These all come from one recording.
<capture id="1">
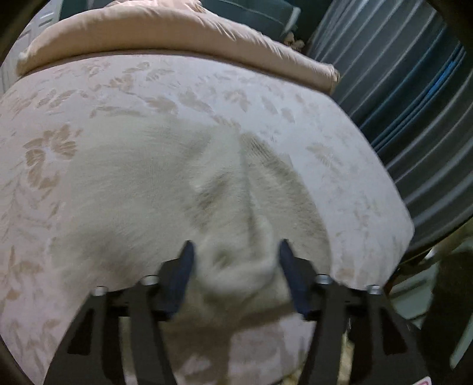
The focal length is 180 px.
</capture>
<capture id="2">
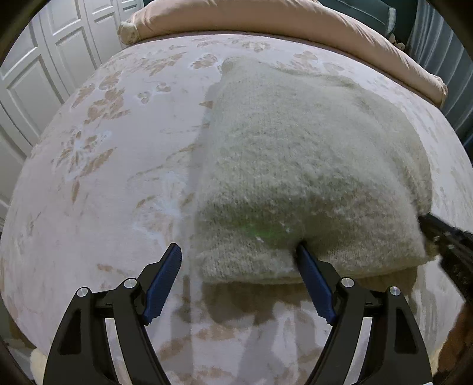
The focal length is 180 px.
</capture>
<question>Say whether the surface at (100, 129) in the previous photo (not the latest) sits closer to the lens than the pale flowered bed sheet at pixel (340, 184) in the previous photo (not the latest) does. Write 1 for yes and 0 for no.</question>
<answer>1</answer>
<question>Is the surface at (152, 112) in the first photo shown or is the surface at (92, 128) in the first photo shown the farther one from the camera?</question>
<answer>The surface at (152, 112) in the first photo shown</answer>
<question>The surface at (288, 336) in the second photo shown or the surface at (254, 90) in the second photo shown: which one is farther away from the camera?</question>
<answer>The surface at (254, 90) in the second photo shown</answer>
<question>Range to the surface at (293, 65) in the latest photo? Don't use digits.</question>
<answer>Thirty-one centimetres</answer>
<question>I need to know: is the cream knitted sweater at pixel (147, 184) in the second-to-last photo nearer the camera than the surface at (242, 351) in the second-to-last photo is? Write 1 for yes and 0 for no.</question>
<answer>0</answer>
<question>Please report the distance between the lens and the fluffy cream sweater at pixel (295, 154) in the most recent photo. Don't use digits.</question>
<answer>Ten centimetres</answer>
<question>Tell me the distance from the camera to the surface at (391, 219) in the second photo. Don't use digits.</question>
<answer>Nine centimetres</answer>
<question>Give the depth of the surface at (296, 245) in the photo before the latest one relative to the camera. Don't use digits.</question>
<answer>Twenty-two centimetres</answer>
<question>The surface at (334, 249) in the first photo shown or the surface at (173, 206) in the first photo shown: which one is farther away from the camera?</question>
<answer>The surface at (334, 249) in the first photo shown</answer>
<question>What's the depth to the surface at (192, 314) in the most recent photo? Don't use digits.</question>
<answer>Twelve centimetres</answer>
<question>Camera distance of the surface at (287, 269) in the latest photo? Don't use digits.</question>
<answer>Ten centimetres</answer>
